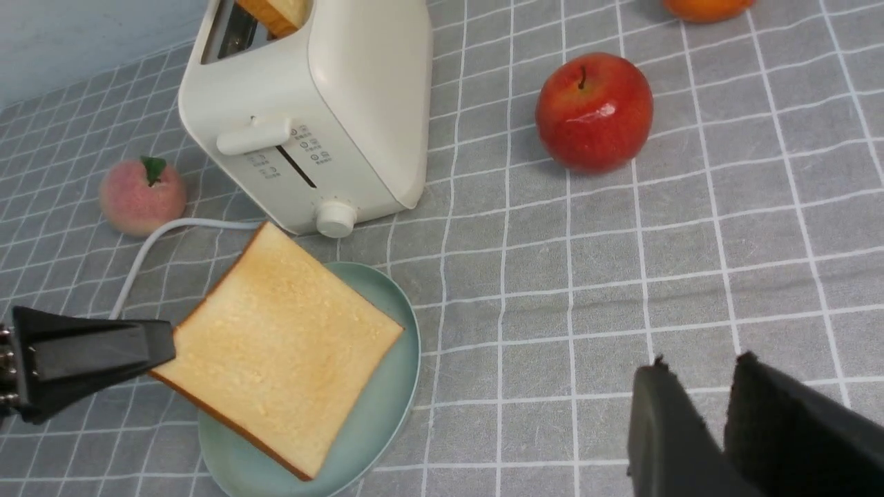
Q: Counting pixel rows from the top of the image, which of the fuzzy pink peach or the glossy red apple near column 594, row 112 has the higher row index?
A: The fuzzy pink peach.
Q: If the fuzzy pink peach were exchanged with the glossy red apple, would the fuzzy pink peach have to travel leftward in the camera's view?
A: No.
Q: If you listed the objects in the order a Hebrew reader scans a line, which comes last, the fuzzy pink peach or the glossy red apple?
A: The fuzzy pink peach.
